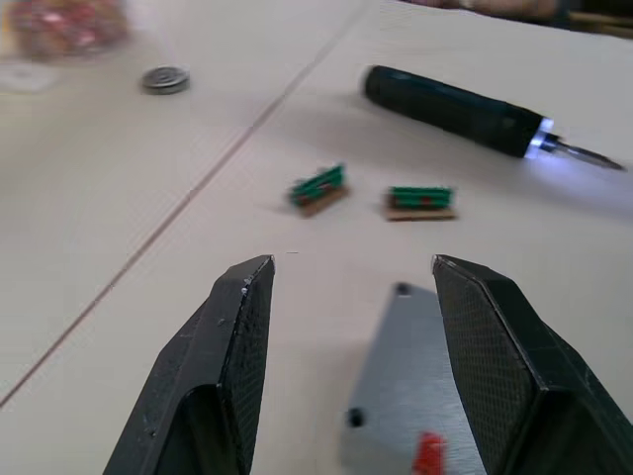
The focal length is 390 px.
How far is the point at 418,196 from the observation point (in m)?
0.28

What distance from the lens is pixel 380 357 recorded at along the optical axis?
0.489ft

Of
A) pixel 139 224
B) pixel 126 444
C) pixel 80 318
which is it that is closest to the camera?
pixel 126 444

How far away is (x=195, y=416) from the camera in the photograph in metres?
0.06

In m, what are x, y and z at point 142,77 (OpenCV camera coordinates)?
(-0.190, -0.175, 0.420)

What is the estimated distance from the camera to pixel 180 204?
0.29 m

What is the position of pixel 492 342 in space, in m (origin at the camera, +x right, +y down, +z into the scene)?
(0.031, 0.019, 0.068)

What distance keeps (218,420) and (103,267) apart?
231 millimetres

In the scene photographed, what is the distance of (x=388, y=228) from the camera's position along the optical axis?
28.1cm

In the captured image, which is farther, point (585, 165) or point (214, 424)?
point (585, 165)

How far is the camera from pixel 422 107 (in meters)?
0.36

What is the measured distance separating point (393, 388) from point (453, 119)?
27.7 centimetres

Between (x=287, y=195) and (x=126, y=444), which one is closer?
(x=126, y=444)

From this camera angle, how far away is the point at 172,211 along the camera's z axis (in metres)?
0.29

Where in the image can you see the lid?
(415, 376)

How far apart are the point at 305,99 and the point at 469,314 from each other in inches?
14.16

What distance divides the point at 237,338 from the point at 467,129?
0.34m

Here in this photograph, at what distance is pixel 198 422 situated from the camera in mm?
59
